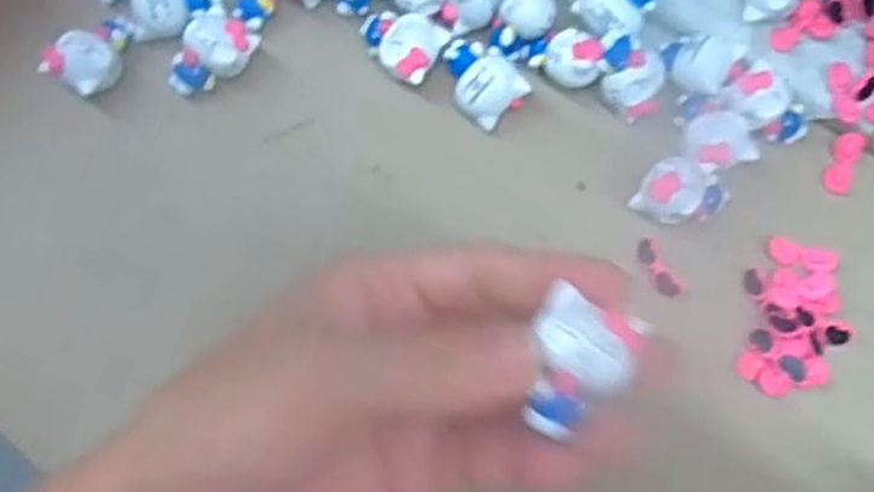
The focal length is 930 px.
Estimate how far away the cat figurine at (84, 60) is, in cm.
36.1
